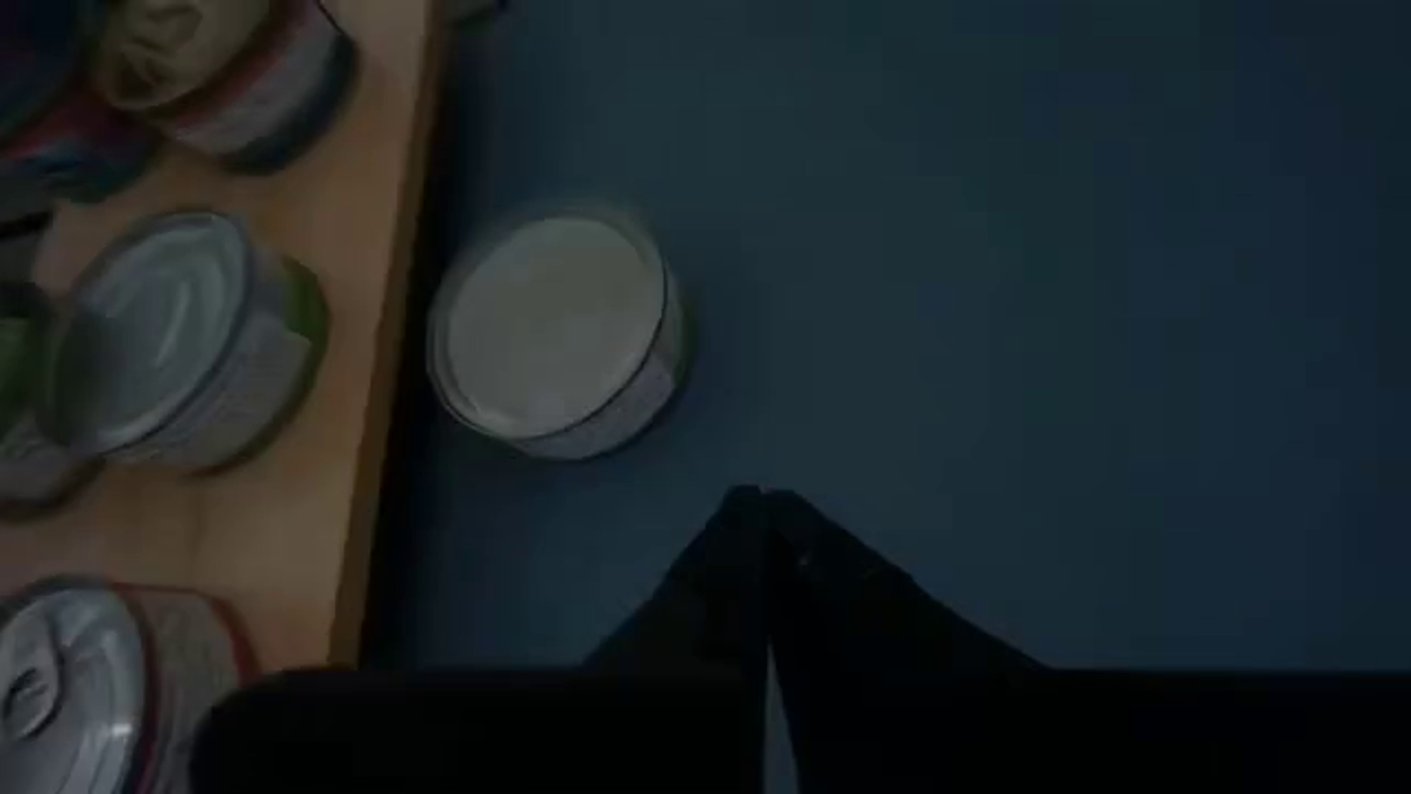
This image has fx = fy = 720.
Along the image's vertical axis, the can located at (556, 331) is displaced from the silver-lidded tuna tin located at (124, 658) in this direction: up.
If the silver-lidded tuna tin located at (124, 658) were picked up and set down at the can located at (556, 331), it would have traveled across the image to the right.
